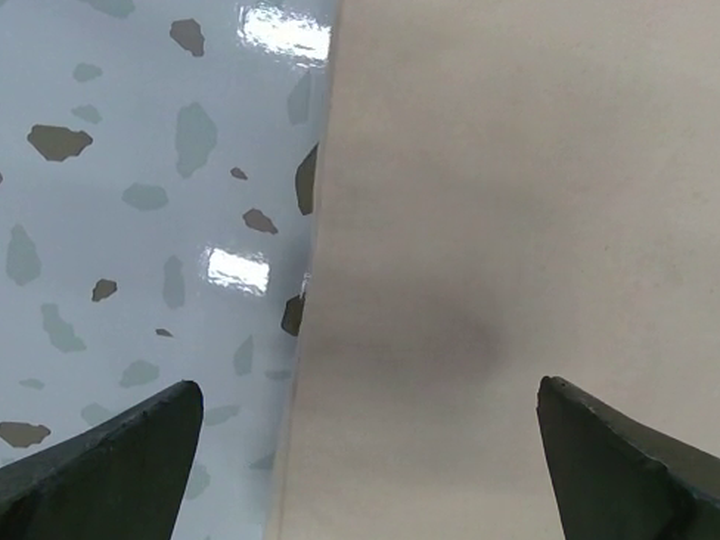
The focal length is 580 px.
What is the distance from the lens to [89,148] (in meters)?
0.181

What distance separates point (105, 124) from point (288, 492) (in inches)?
5.43

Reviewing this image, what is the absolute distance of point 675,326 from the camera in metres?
0.178

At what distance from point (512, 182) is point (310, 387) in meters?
0.095

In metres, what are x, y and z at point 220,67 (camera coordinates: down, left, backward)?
(-0.058, 0.040, -0.170)

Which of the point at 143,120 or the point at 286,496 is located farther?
the point at 286,496

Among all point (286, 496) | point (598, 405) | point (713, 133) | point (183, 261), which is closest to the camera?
point (598, 405)

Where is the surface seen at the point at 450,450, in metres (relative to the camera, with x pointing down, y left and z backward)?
(0.064, -0.032, -0.199)

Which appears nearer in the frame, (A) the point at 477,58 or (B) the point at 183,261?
(A) the point at 477,58

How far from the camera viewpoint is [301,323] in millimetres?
190

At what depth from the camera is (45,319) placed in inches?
7.81

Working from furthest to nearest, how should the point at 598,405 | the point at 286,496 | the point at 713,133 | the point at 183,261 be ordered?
the point at 286,496
the point at 183,261
the point at 713,133
the point at 598,405

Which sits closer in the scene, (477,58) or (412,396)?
(477,58)

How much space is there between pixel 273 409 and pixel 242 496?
0.039m

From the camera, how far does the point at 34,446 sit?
21.3cm

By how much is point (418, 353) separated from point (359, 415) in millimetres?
31

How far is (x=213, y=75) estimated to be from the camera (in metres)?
0.171

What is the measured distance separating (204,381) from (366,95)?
109 millimetres

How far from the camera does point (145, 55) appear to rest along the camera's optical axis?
17.1cm

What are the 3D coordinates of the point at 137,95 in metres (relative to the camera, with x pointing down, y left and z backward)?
(-0.051, 0.065, -0.175)

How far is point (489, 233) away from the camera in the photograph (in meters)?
0.176

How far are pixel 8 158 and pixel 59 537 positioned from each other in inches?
5.42

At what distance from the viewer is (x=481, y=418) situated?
0.195 meters
